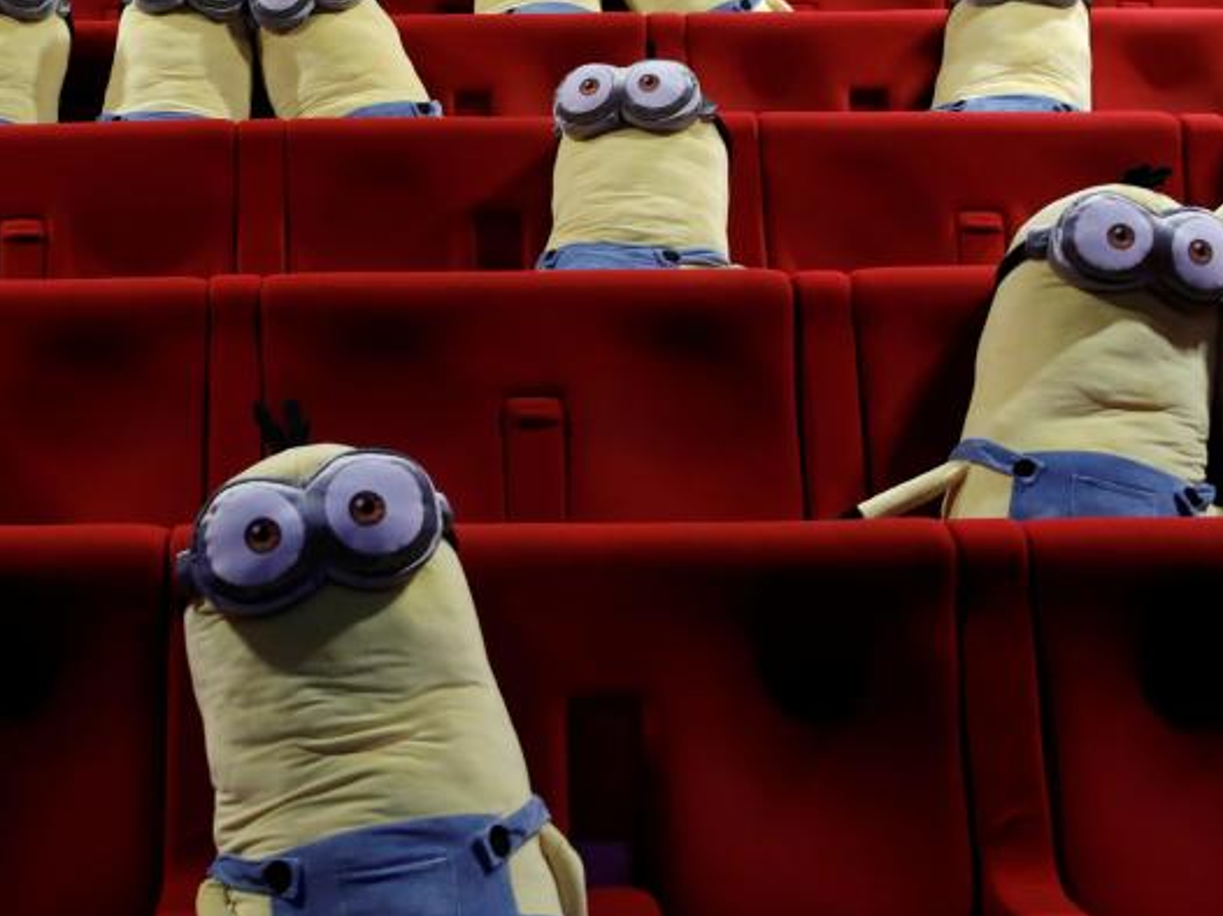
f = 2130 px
### More than 2 m between the camera and the minion plush toy located at (x=373, y=814)? Answer yes or no.
Yes.

### For this image, determine the depth of the minion sitting on seat located at (x=638, y=170). Report lengths in meters. Tell me briefly.
Close to 4.57 m.

### Please tell me the depth of the red cinema seat located at (x=552, y=389) as seen from the camera. Report lengths in meters. Answer in a sentence.
The red cinema seat located at (x=552, y=389) sits about 4.06 m away.

